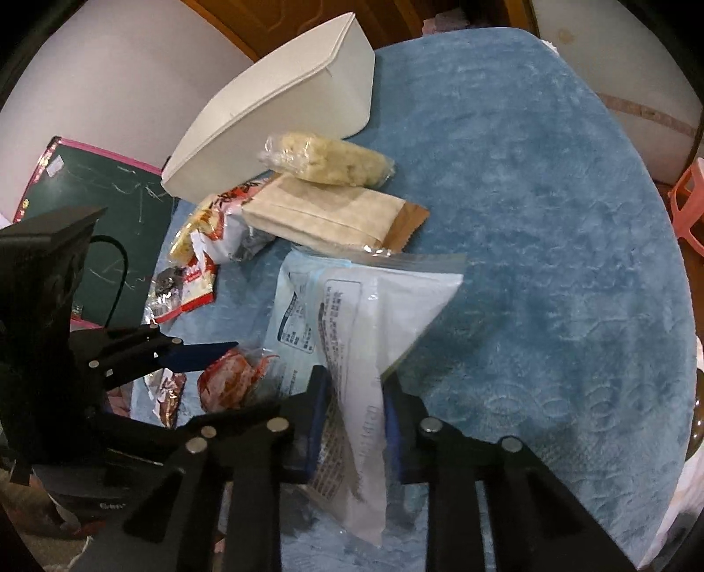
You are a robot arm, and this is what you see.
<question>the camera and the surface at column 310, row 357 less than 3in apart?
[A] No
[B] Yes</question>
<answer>[A]</answer>
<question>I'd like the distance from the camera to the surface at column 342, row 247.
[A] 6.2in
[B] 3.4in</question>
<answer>[A]</answer>
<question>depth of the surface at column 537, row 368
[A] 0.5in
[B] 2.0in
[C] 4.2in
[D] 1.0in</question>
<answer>[C]</answer>
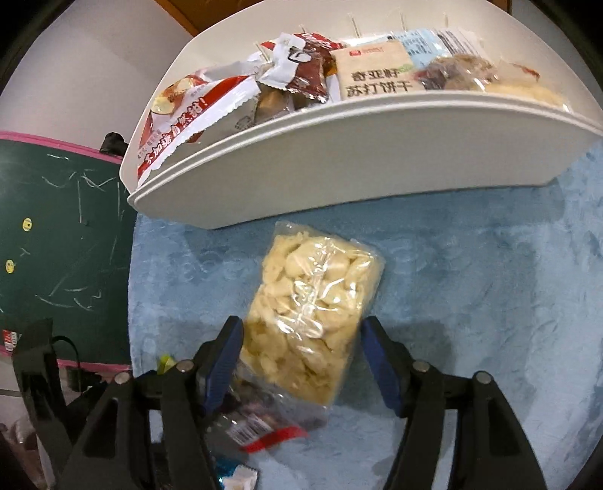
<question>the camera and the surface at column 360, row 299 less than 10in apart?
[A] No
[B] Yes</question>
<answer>[B]</answer>
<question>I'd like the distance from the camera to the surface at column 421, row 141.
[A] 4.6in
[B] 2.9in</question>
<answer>[B]</answer>
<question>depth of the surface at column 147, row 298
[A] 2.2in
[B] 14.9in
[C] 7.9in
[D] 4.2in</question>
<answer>[C]</answer>
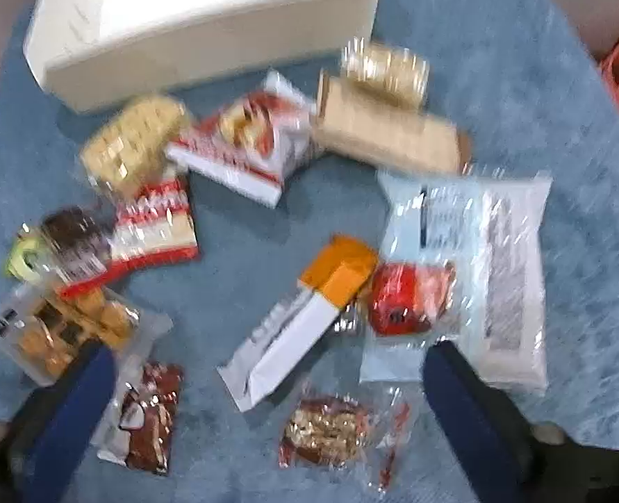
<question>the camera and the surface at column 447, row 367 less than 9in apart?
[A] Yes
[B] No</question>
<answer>[A]</answer>
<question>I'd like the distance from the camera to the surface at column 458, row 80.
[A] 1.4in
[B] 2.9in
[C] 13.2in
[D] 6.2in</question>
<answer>[C]</answer>
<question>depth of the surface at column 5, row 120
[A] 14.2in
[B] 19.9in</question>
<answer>[A]</answer>
